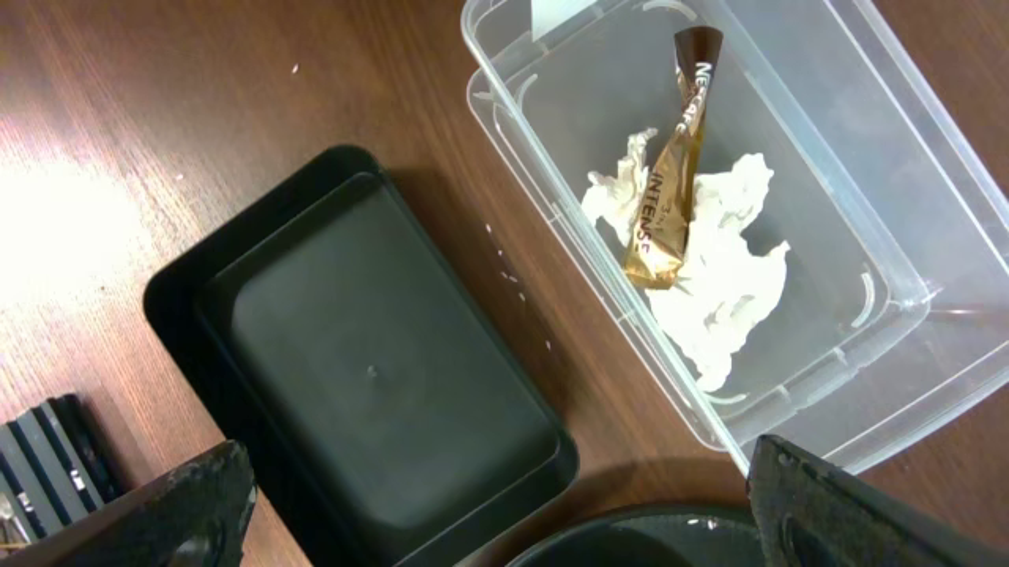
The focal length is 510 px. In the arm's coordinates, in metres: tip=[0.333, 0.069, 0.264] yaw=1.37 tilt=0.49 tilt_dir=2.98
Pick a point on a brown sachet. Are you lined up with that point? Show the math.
Brown sachet: at (656, 249)
Spot straight below the gripper: (511, 346)
Error right in the picture: about 0.094 m
Error up in the picture: about 0.067 m
Picture right, in the arm's axes = (cos(yaw), sin(yaw)) = (cos(1.37), sin(1.37)) = (0.199, 0.980)
Picture up, in the arm's axes = (-sin(yaw), cos(yaw)) = (-0.980, 0.199)
Move = error right * picture right + error up * picture up = 0.094 * (0.199, 0.980) + 0.067 * (-0.980, 0.199) = (-0.047, 0.105) m
New position = tip + move = (0.333, 0.069) + (-0.047, 0.105) = (0.286, 0.174) m
Length of the move = sqrt((-0.047)^2 + 0.105^2) = 0.115 m
Lined up (within 0.02 m)? 0.115 >= 0.02, so no
